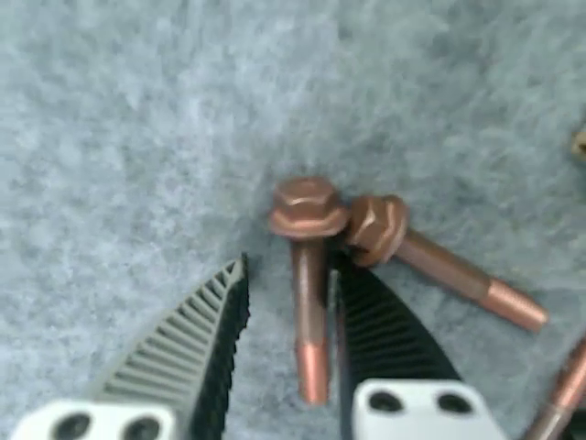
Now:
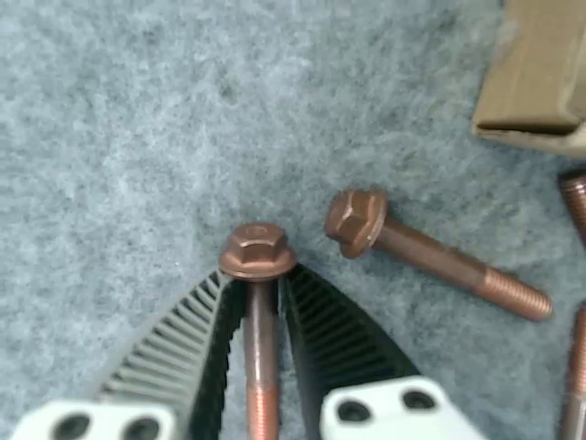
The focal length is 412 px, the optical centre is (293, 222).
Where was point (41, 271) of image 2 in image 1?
[79, 167]
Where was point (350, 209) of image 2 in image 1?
moved
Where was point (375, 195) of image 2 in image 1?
moved
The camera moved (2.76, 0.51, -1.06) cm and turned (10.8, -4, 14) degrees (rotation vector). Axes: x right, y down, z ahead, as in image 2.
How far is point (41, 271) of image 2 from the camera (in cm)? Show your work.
In image 1: (79, 167)
Lens distortion: small
Without the rotation = (79, 167) rotated by (-10.8, 4, -14) degrees = (116, 293)
Shift in x = 116 − 41 = 75 px
Pixels from centre = 116 − 293 = -177 px
Depth = (focal length × move right − pixels from centre × move ahead) / shift = (412 × 2.76 − (-177) × (-1.06)) / 75 = (1137.12 − 187.62) / 75 = 949.5 / 75 = 12.7 cm
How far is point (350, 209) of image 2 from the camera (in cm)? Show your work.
In image 1: it moved, so can't triangulate
Depth by eye ≈ 11.3 cm
